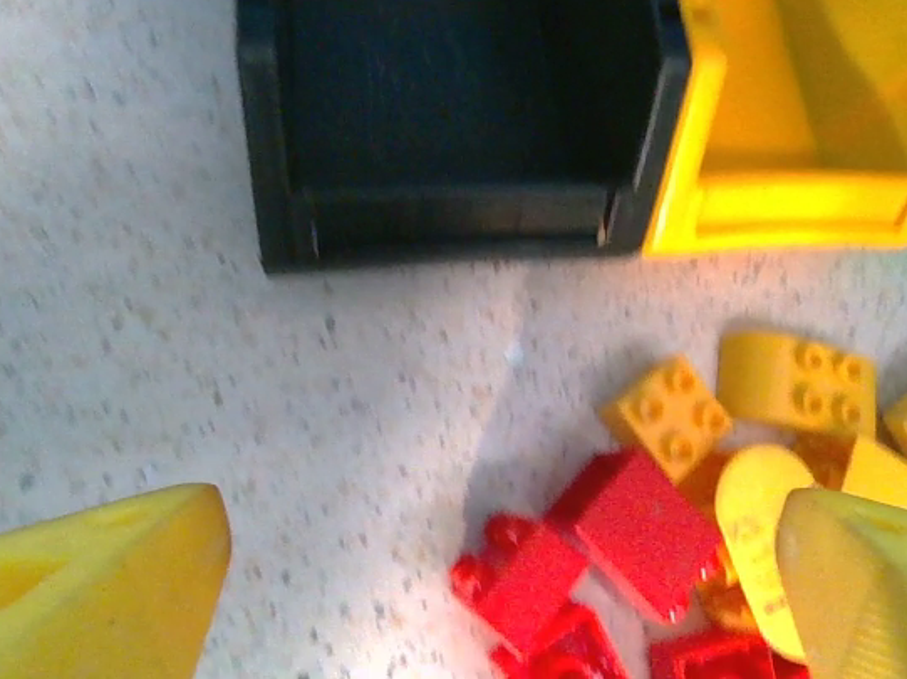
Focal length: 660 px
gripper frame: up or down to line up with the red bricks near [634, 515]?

down

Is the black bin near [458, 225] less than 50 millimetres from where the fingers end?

no

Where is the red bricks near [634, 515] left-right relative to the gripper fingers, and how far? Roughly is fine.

right: 39 millimetres

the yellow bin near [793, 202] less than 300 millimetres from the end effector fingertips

yes

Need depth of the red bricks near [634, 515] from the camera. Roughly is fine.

191 millimetres

